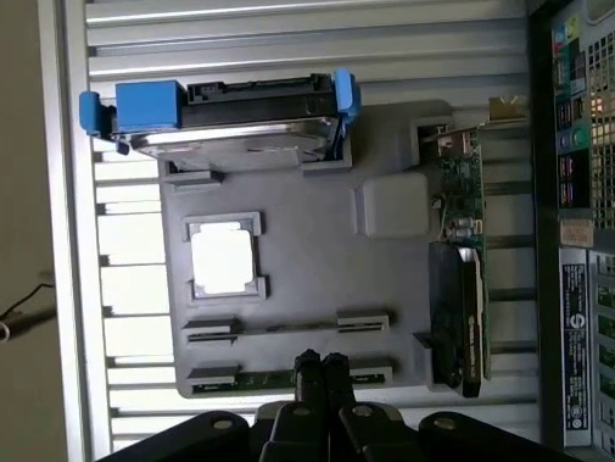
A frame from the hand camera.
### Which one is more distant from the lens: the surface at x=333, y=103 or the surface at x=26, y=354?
surface at x=26, y=354

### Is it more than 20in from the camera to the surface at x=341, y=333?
No

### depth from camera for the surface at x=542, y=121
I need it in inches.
13.4

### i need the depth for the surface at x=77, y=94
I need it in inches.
14.1

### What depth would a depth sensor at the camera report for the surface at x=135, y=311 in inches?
14.2

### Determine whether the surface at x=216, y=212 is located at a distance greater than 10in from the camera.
Yes

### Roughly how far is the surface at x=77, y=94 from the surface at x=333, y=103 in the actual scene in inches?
9.8

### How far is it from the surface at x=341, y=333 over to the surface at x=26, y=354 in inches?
44.6

